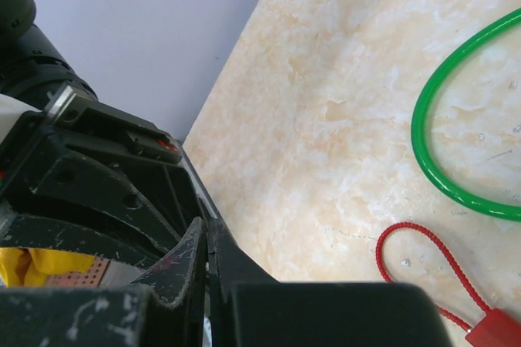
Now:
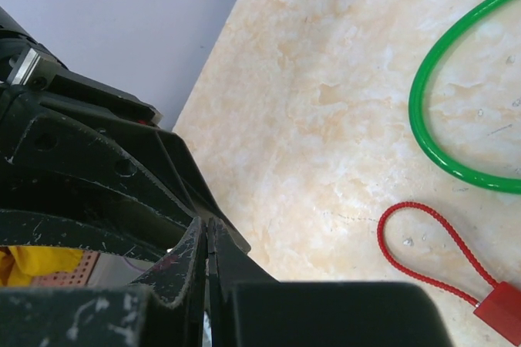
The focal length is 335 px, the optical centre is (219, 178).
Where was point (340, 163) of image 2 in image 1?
[343, 179]
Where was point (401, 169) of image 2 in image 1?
[401, 189]
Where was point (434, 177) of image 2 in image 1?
[433, 199]
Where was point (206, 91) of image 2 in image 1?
[219, 102]
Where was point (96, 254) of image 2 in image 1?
[109, 259]
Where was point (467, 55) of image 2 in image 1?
[471, 79]
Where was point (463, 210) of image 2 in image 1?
[461, 234]
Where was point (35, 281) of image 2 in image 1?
[50, 279]
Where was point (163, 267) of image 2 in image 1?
on the gripper
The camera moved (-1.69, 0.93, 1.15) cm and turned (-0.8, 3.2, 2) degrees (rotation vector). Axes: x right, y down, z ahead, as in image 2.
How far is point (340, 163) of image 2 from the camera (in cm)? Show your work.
Same point in image 1: (343, 179)
Lens distortion: small
Without the rotation = (343, 179) rotated by (0.8, -3.2, -2) degrees = (322, 170)
Disparity in x = 322 − 340 = -18 px
Pixels from centre = 322 − 219 = 103 px
Depth = (focal length × move right − pixels from centre × move ahead) ÷ disparity = (335 × (-1.69) − 103 × 1.15) ÷ (-18) = (-566.15 − 118.45) ÷ (-18) = -684.6 ÷ (-18) = 38.0 cm
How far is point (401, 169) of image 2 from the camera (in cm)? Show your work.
Same point in image 1: (401, 189)
Lens distortion: small
Without the rotation = (401, 189) rotated by (0.8, -3.2, -2) degrees = (378, 178)
Disparity in x = 378 − 401 = -23 px
Pixels from centre = 378 − 219 = 159 px
Depth = (focal length × move right − pixels from centre × move ahead) ÷ disparity = (335 × (-1.69) − 159 × 1.15) ÷ (-23) = (-566.15 − 182.85) ÷ (-23) = -749 ÷ (-23) = 32.6 cm
